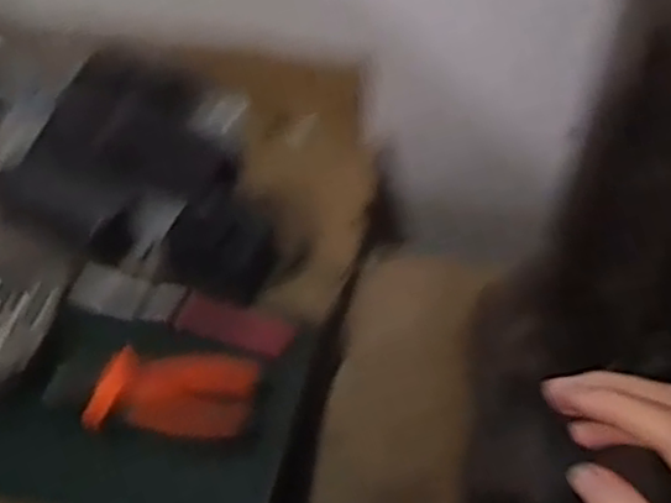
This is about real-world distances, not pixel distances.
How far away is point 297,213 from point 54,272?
0.200 meters

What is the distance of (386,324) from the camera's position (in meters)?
0.683

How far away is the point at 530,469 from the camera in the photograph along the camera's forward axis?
552 millimetres

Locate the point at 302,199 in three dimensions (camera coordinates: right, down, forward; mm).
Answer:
(-29, -44, 719)

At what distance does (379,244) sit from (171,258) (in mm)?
182

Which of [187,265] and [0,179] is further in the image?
[0,179]

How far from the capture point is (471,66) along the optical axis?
67.5 cm

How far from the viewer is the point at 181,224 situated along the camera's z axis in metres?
0.696

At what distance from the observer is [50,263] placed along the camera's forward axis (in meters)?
0.677

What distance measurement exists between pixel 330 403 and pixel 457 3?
324 millimetres

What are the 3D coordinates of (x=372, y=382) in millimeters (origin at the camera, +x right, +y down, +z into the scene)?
(28, 99, 648)

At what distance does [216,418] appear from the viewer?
585 mm

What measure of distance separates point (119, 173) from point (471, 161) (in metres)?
0.300

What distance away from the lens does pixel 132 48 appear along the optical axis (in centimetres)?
77.9

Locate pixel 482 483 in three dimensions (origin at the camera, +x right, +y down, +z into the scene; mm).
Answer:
(97, 153, 565)

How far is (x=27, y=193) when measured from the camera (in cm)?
73.0

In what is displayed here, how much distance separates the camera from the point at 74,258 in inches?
26.90

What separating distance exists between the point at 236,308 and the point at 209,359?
2.45 inches

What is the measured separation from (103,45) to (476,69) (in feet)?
1.140
